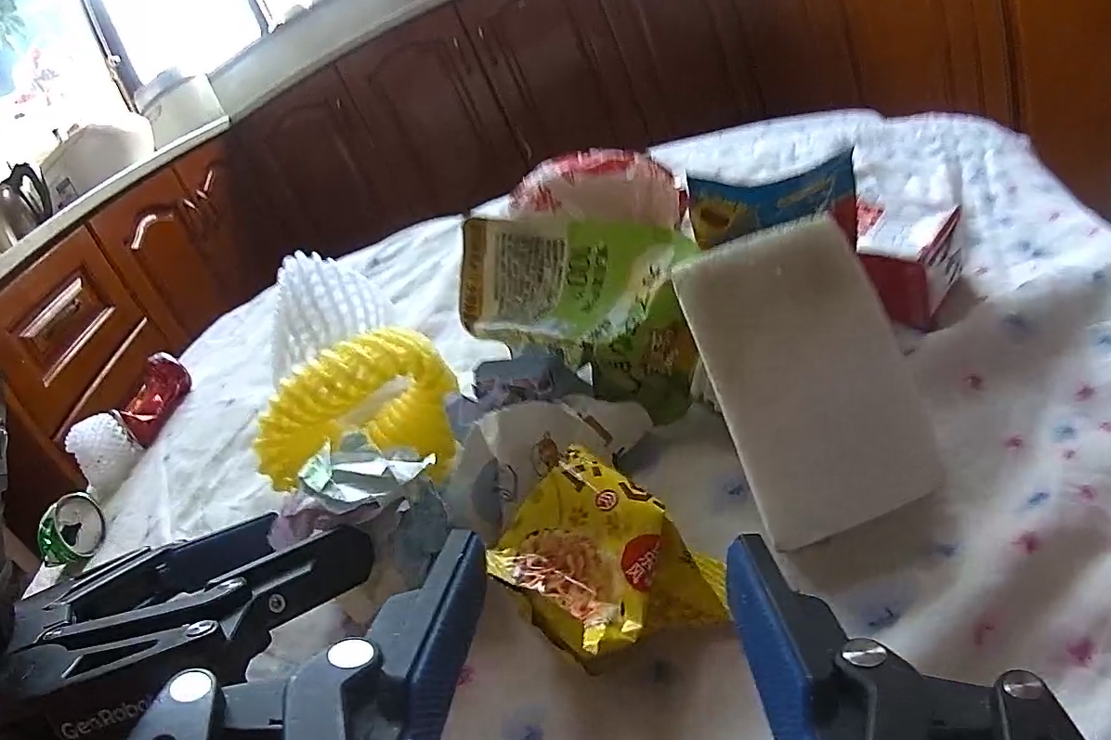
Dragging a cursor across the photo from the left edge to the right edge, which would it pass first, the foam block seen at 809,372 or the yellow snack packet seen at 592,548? the yellow snack packet
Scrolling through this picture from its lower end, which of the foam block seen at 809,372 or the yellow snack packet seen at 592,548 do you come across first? the yellow snack packet
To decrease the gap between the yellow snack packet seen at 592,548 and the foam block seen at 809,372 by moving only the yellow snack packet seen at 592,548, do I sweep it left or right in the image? right
